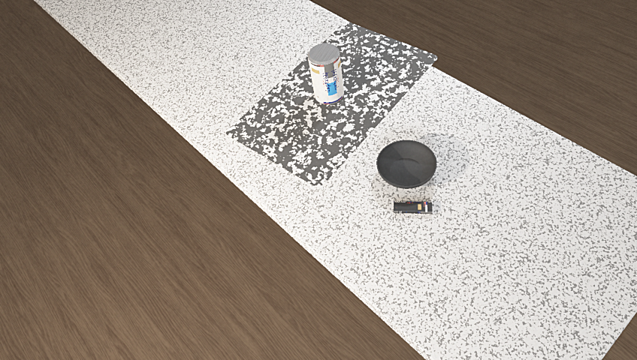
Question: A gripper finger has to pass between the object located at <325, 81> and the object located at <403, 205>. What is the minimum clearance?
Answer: 29 cm

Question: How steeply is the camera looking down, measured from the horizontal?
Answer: 53°

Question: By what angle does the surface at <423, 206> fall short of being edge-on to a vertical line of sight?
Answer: 90°

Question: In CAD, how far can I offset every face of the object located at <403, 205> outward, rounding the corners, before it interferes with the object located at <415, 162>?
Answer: 2 cm

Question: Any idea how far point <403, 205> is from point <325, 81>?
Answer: 32 cm

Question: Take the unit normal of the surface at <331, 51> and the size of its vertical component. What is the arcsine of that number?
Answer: 90°

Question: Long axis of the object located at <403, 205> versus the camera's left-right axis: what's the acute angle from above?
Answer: 6°

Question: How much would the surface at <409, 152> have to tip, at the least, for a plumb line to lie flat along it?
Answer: 56°

